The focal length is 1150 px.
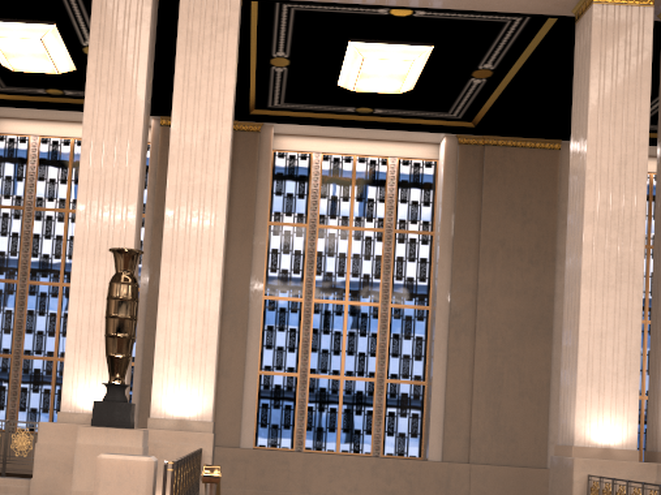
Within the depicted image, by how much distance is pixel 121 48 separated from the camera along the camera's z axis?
1337 centimetres

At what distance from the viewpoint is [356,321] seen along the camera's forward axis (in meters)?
20.5

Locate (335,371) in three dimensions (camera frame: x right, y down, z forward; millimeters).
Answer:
(88, 2204, 20303)

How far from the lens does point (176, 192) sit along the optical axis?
13148 mm

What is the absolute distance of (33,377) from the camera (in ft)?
65.3

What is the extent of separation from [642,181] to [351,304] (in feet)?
25.7

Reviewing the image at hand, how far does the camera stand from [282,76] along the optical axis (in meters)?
18.1

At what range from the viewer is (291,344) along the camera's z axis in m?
20.3

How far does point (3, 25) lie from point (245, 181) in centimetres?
550

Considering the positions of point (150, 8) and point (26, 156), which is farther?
point (26, 156)

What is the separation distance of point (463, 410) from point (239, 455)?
3.91m

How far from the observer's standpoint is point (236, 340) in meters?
19.6

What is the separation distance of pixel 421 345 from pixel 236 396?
345 centimetres

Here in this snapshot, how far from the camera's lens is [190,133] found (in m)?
13.3

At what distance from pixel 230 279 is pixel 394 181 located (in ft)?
11.5

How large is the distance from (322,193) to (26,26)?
261 inches

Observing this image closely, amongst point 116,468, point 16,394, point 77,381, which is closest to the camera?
point 116,468

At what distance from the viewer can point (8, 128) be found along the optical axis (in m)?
20.5

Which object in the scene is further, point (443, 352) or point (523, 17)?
point (443, 352)

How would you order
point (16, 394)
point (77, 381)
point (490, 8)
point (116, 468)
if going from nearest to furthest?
point (116, 468) < point (77, 381) < point (490, 8) < point (16, 394)

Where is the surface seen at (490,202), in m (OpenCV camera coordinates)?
(2.74, -0.76, 20.30)

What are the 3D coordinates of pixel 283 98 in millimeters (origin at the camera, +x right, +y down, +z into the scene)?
(-792, -2454, 19234)

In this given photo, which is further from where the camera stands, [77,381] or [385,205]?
[385,205]
